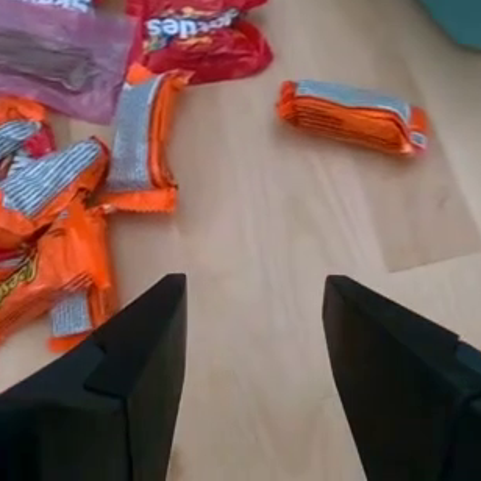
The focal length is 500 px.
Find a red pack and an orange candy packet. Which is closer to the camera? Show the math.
Red pack: at (202, 41), depth ≈ 26.8 cm
Orange candy packet: at (358, 116), depth ≈ 24.1 cm
Compare the depths: 24.1 < 26.8
Answer: orange candy packet
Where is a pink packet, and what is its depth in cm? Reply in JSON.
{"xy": [14, 49], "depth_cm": 27.5}
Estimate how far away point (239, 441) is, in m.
0.213
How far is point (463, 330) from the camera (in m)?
0.225
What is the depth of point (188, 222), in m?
0.248
